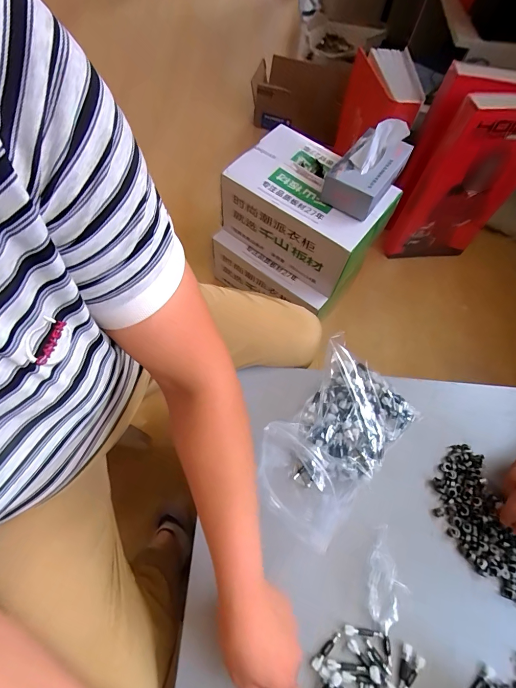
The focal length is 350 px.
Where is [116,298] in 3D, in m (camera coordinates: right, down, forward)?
(-0.094, -0.030, 0.229)

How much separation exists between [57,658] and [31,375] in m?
0.308

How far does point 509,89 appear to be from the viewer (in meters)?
0.851

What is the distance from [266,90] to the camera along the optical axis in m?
1.397

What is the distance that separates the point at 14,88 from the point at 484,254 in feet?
4.530

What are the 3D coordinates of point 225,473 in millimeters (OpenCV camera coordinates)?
(-30, 122, 324)

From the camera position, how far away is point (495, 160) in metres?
0.869

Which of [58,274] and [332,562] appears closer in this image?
[58,274]

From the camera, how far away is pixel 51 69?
0.159 m

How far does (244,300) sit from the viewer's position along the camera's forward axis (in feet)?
1.750

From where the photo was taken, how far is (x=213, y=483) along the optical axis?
1.080ft

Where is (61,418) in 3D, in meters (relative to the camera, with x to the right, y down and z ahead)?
(-0.144, 0.054, 0.253)

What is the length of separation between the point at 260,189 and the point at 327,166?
7.71 inches

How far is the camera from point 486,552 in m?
0.448

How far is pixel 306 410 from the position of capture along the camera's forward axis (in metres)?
0.522

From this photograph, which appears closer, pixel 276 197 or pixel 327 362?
pixel 327 362

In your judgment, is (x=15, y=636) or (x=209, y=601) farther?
(x=209, y=601)

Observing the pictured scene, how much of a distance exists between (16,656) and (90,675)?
0.246 feet

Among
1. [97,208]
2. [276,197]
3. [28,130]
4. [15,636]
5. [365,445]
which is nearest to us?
[28,130]

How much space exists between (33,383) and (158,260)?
0.113m

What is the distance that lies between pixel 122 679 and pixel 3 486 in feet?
0.921

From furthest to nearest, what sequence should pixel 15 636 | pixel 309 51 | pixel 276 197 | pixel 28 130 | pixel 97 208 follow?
1. pixel 309 51
2. pixel 276 197
3. pixel 15 636
4. pixel 97 208
5. pixel 28 130

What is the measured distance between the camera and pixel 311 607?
16.33 inches
